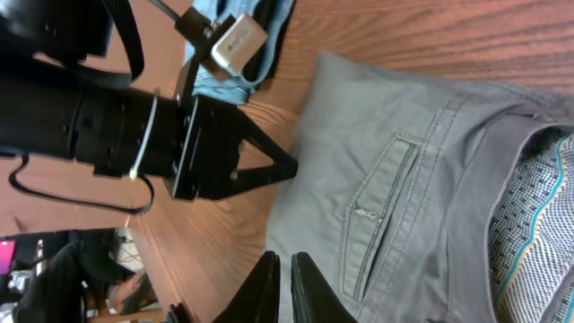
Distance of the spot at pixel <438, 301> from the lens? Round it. ~9 inches
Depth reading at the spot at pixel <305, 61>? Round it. ~15 inches
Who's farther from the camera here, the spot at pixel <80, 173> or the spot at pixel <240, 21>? the spot at pixel <80, 173>
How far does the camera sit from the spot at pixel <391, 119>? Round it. ~10 inches
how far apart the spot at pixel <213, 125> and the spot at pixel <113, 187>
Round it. ~28 inches
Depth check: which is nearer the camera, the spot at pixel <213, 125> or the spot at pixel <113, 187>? the spot at pixel <213, 125>
